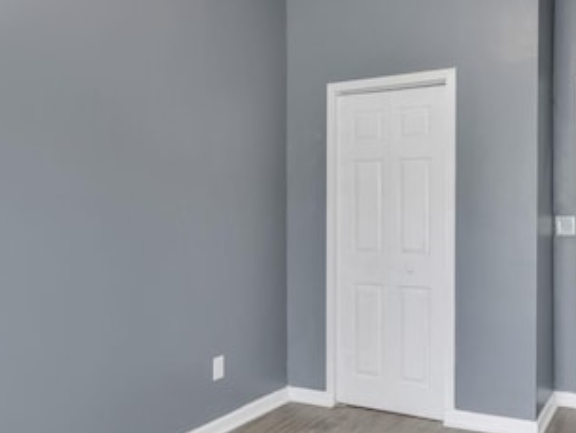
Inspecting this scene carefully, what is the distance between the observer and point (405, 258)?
3.36m

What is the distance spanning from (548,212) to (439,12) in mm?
1393

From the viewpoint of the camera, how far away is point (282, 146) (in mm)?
3778

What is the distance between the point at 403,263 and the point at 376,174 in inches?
23.5

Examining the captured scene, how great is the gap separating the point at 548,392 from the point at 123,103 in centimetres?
289

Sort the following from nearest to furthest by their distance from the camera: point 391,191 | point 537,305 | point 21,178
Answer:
point 21,178 < point 537,305 < point 391,191

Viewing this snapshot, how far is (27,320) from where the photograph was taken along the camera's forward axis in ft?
7.89

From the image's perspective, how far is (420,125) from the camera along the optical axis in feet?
10.8

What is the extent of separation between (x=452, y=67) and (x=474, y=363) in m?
1.76

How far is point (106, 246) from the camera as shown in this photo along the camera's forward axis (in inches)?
106

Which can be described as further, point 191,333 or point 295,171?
point 295,171

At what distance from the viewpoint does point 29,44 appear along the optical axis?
2.41 m

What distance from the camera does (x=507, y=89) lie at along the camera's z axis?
2.93 meters

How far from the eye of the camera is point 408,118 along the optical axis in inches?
132

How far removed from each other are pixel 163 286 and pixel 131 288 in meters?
0.19

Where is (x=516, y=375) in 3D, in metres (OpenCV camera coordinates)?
(1.29, 0.90, 2.89)

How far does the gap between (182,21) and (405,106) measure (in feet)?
4.46

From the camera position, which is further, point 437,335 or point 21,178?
point 437,335

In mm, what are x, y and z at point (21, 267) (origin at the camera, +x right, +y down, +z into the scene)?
(-1018, 202, 2386)

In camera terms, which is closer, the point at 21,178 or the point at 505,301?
the point at 21,178

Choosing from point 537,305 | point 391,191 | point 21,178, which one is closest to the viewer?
point 21,178

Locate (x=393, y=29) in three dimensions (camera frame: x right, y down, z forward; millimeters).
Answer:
(678, -1174, 3364)

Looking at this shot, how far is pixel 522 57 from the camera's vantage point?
114 inches
